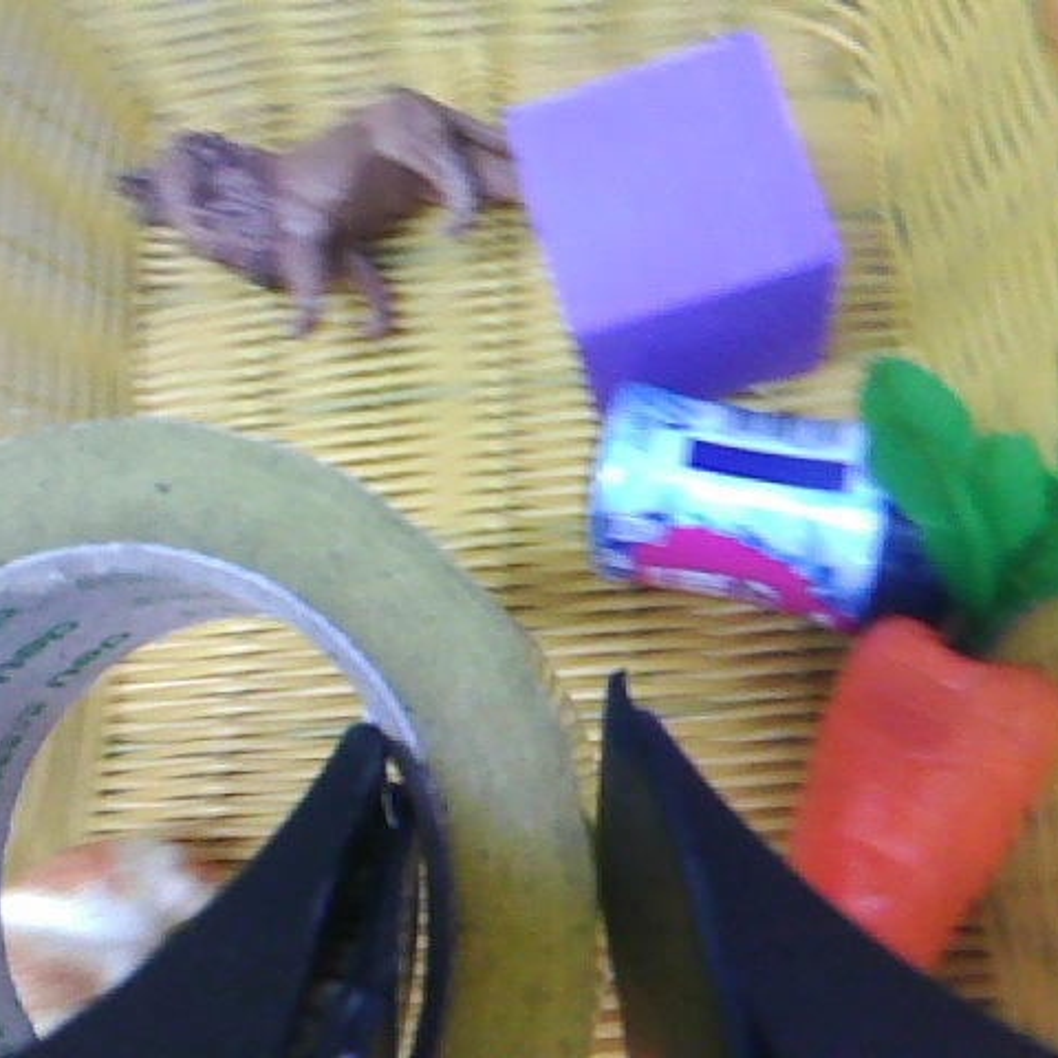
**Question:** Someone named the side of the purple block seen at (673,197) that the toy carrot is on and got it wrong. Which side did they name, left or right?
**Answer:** left

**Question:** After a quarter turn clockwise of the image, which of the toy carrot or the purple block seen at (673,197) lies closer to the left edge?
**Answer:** the toy carrot

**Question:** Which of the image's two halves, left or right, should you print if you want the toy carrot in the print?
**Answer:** right

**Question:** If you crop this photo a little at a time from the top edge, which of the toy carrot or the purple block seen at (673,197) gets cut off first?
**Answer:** the purple block

